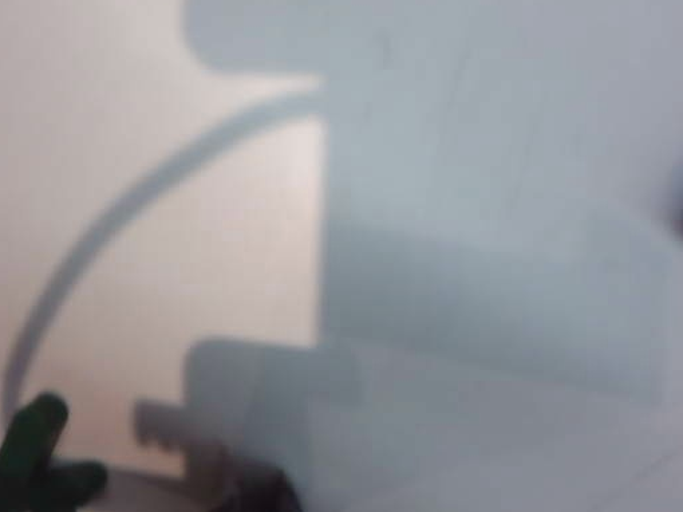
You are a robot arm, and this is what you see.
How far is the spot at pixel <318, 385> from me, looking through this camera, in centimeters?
9.1 cm, roughly.

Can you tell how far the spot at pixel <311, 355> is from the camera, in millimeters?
Estimated at 90 mm.

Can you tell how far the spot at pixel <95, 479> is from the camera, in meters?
0.104 m from the camera.

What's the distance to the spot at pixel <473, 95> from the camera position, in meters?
Around 0.076 m.

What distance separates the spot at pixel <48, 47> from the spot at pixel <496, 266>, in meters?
My estimate is 0.068 m.

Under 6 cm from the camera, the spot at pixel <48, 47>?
nope

